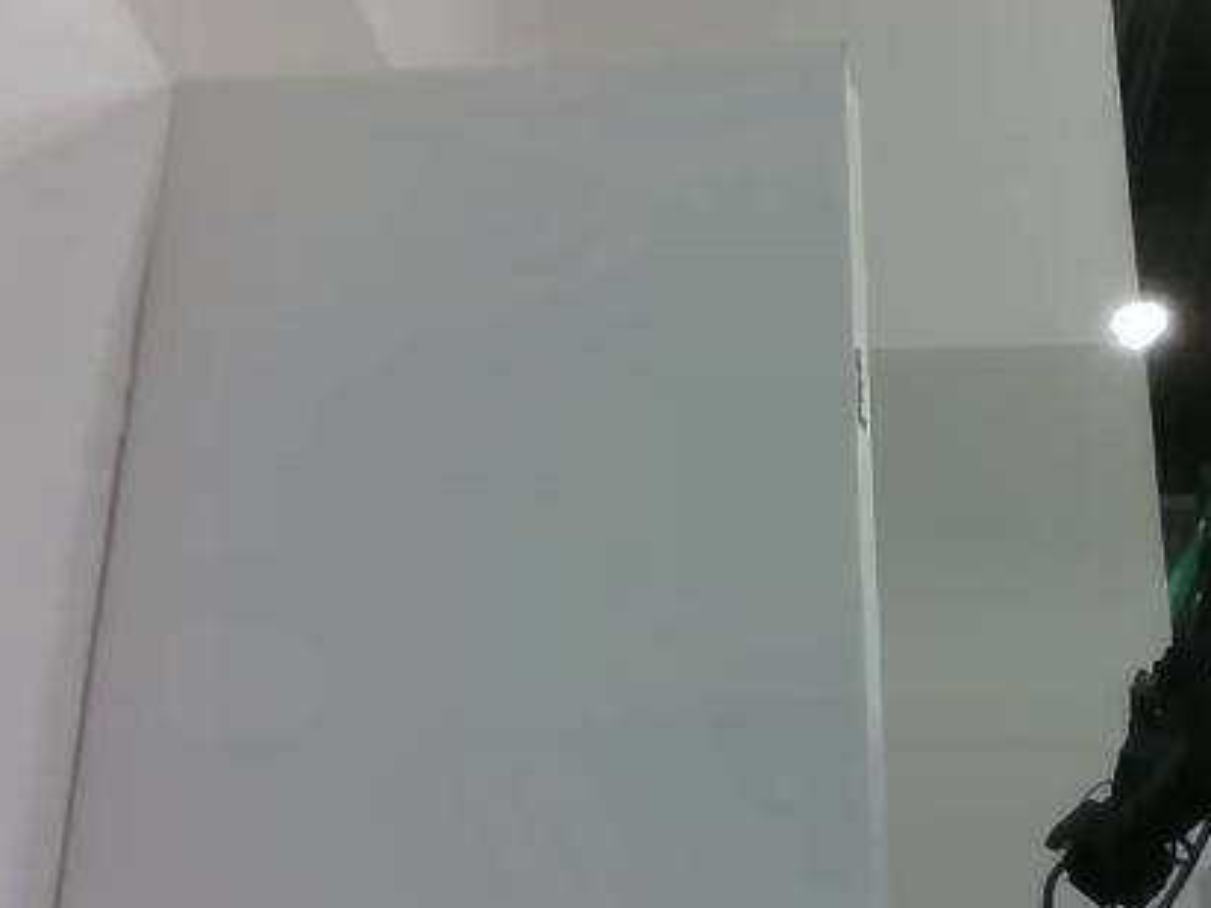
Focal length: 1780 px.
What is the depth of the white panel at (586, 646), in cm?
83.2
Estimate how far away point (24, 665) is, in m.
0.80
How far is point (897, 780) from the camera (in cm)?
176.7
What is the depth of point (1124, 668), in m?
1.80
